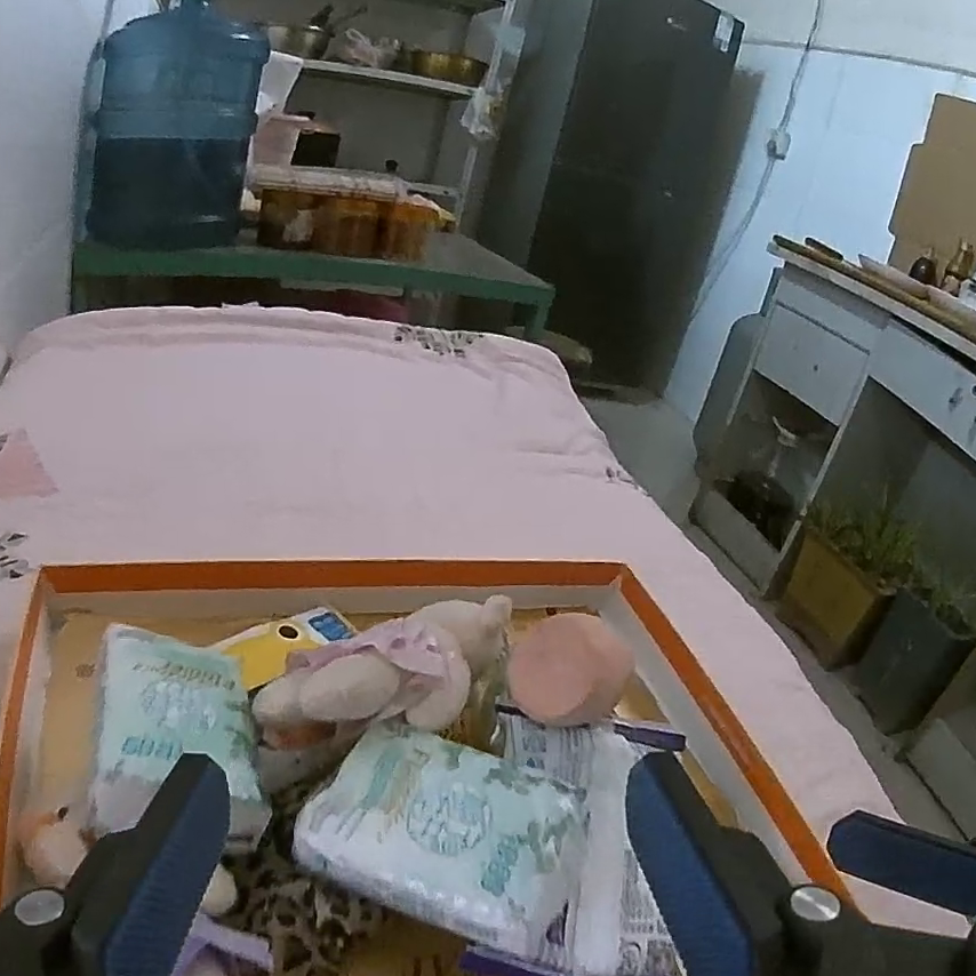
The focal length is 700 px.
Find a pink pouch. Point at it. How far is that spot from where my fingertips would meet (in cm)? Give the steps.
Where the fingertips would meet: pixel (431, 761), depth ~ 13.1 cm
Pink pouch: pixel (573, 668), depth ~ 23.2 cm
Ahead = object depth - fingertip depth = 23.2 - 13.1 = 10.1 cm
Right of the fingertips ~ 4.8 cm
Down from the fingertips ~ -0.5 cm
Total distance = sqrt(ahead**2 + right**2 + down**2) = sqrt(10.1**2 + 4.8**2 + (-0.5)**2) = 11.2 cm
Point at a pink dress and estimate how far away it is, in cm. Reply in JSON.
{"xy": [378, 679], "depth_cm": 21.1}
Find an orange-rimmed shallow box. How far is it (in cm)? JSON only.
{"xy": [327, 574], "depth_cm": 32.2}
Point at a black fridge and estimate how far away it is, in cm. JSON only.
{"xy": [624, 170], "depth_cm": 189.7}
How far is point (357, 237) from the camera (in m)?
1.042
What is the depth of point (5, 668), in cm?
26.3
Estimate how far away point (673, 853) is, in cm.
9.3
